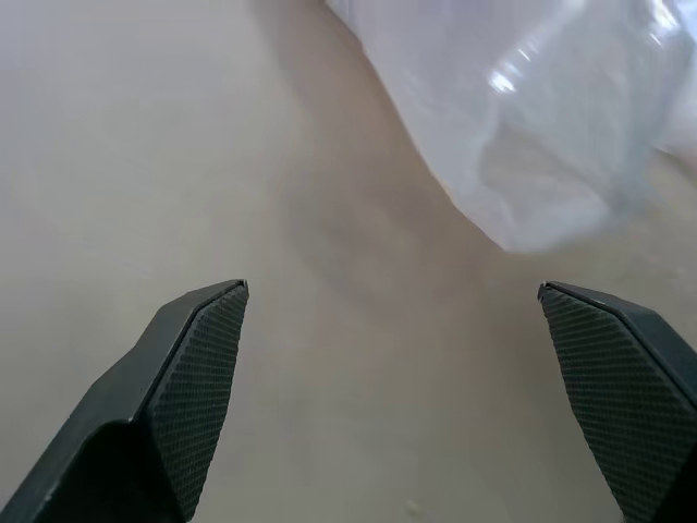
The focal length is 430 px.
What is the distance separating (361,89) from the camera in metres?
0.190

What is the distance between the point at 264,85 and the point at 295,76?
0.016 metres

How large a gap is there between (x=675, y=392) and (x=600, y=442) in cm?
2.1

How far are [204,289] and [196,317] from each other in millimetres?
16

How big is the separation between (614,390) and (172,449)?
73mm

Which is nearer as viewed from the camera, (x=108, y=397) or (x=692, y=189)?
(x=108, y=397)

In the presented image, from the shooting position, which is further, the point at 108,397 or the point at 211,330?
the point at 211,330

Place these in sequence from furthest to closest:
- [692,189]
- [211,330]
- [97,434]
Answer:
[692,189] → [211,330] → [97,434]

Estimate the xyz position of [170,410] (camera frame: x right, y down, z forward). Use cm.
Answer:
(-2.6, 2.1, 6.2)

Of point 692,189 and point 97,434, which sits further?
point 692,189

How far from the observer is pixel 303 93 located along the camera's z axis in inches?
7.07

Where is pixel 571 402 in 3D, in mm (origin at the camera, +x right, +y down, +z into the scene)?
(45, 28, 87)

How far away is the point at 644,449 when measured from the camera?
6.5 centimetres

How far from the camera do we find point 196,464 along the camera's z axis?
0.070 m

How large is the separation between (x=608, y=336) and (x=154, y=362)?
0.252 feet

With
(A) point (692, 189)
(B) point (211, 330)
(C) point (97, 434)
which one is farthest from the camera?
(A) point (692, 189)

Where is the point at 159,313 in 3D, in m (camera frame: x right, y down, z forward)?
(-0.034, 0.009, 0.077)

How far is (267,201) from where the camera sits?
0.497ft

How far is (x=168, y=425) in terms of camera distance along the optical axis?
0.202ft

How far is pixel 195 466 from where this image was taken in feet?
0.228

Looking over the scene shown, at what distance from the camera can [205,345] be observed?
75 millimetres

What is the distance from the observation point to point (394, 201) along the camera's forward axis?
0.168 metres
